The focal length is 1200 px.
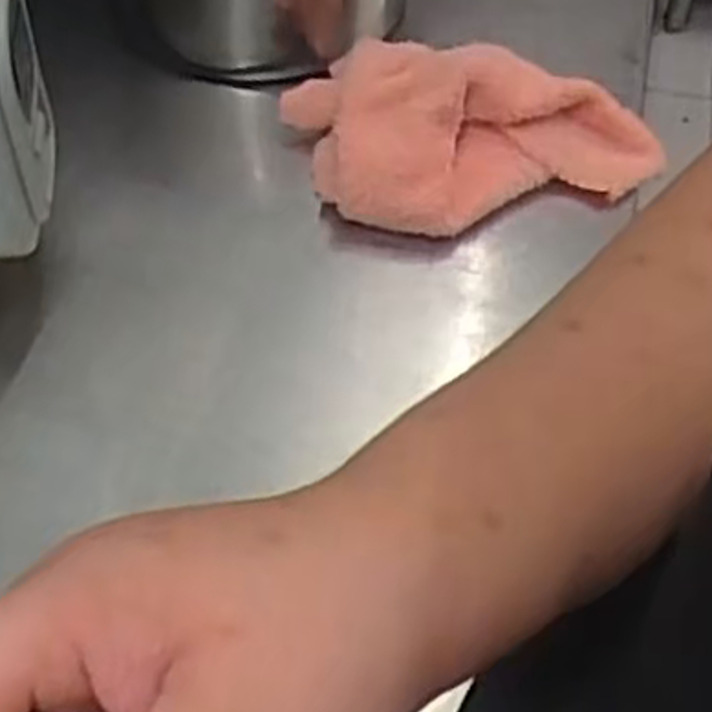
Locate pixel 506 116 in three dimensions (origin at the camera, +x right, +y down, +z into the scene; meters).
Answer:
(0.072, -0.114, 0.565)

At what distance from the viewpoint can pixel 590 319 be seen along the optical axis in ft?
1.015

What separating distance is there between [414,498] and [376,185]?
30.6 cm

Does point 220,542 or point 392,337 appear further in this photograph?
point 392,337

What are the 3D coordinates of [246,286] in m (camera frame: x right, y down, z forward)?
(-0.051, -0.032, 0.553)

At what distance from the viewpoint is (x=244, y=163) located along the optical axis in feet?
1.956

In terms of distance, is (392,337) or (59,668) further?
(392,337)

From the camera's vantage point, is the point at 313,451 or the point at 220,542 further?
the point at 313,451

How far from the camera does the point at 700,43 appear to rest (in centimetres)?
193.2

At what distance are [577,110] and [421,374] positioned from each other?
160mm

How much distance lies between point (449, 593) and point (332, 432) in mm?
254

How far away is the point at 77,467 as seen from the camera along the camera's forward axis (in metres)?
0.496

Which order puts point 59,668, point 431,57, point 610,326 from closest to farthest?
point 59,668
point 610,326
point 431,57

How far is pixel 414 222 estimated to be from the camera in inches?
21.65

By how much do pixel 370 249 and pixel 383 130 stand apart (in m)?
0.056

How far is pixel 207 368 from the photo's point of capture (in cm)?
52.9

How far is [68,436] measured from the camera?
1.637ft

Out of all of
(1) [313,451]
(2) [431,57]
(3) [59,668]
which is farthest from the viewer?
(2) [431,57]

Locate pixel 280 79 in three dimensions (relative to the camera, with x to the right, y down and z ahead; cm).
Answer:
(-4.0, -14.6, 62.3)

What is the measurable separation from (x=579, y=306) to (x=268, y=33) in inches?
14.16

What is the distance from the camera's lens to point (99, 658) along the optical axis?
0.238 metres

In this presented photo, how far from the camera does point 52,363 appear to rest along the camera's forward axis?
0.514 metres

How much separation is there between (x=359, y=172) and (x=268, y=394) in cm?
11.4
